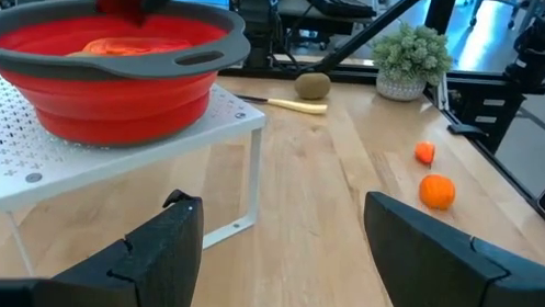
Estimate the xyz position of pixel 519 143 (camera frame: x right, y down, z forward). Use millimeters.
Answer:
(1623, -71, 2430)

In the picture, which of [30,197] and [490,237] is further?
[490,237]

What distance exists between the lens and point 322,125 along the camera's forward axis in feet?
2.007

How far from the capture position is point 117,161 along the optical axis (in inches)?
9.72

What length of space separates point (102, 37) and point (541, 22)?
85.2 centimetres

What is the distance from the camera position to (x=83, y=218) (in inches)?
14.94

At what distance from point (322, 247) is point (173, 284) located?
0.319 meters

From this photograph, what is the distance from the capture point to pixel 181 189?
0.438 m

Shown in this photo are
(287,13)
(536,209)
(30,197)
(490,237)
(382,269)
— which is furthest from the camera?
(287,13)

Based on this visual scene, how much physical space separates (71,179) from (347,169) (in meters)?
0.367

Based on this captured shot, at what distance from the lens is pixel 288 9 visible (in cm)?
109.7

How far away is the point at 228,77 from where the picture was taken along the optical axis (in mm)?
769

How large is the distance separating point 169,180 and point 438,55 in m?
0.511

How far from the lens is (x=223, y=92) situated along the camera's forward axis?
0.360 m

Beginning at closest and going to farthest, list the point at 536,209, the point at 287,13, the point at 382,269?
the point at 382,269 < the point at 536,209 < the point at 287,13

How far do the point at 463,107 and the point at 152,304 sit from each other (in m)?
0.892

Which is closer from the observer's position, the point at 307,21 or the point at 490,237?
the point at 490,237

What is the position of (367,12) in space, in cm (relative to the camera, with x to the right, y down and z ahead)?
(28.0, -41.8, 105.4)

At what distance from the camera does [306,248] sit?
0.376 metres

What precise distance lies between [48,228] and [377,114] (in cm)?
54.9

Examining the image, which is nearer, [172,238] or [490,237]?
[172,238]

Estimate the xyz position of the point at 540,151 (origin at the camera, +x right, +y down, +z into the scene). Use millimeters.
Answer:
(1696, -13, 2350)

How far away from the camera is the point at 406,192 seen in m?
0.473
